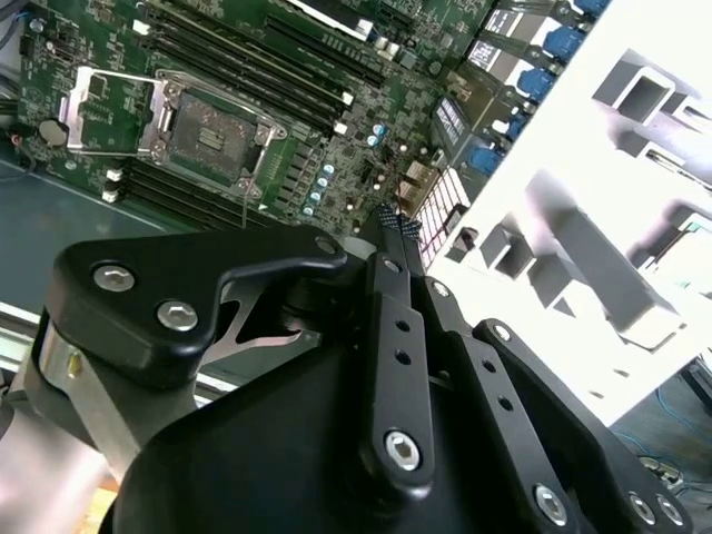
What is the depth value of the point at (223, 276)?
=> Roughly 87 mm
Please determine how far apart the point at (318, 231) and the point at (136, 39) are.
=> Roughly 280 mm
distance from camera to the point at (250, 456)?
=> Roughly 59 mm
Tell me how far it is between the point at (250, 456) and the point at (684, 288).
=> Roughly 471 mm
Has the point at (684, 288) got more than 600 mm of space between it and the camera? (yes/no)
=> No
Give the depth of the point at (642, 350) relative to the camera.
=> Roughly 470 mm
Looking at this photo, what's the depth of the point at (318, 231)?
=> Roughly 119 mm
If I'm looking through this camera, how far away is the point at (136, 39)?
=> Roughly 307 mm
